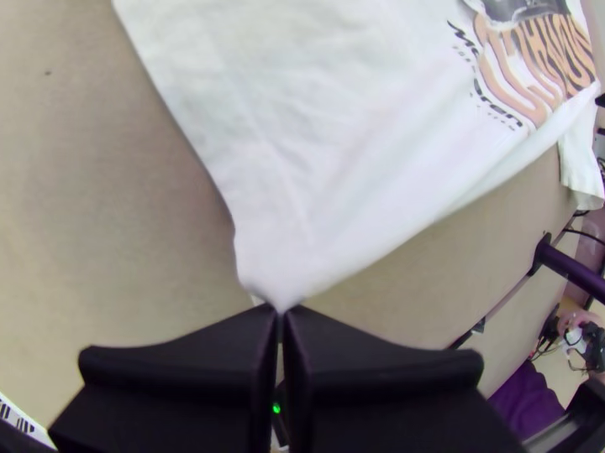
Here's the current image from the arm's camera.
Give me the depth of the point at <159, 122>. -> About 112 mm
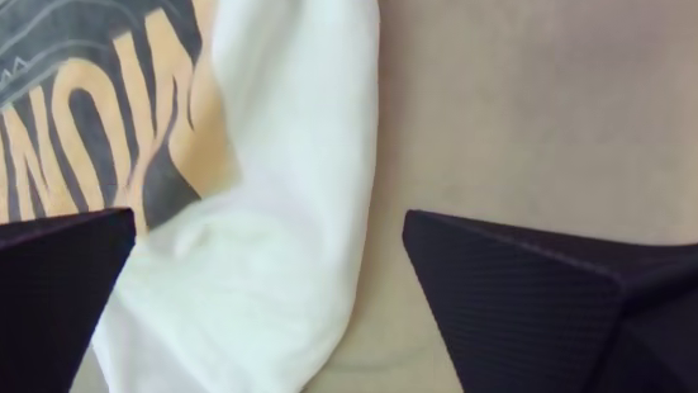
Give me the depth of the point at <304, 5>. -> About 163 mm
